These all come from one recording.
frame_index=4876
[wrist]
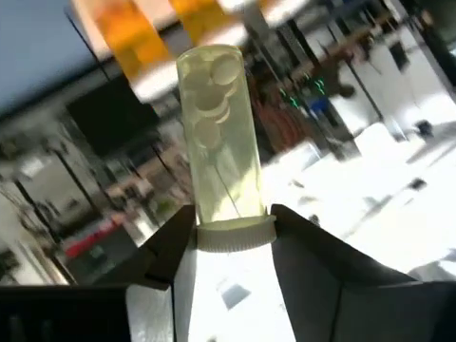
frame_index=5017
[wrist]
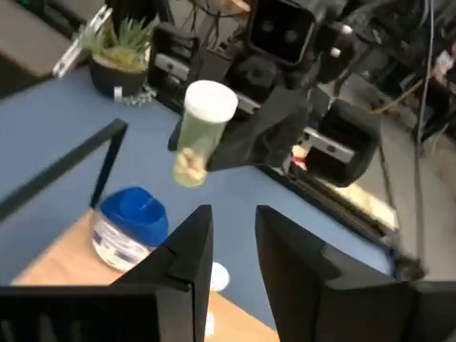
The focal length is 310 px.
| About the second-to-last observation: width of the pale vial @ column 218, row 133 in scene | 0.9 inches |
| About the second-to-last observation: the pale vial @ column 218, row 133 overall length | 2.6 inches |
